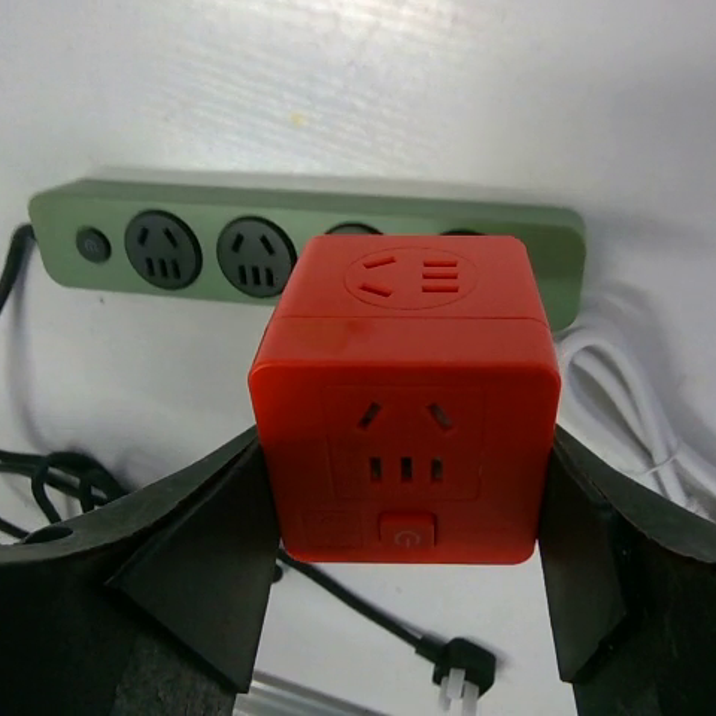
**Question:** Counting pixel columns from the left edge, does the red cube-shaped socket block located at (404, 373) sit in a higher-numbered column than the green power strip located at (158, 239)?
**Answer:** Yes.

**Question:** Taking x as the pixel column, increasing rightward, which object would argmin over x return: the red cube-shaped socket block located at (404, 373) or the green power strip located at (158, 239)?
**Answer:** The green power strip.

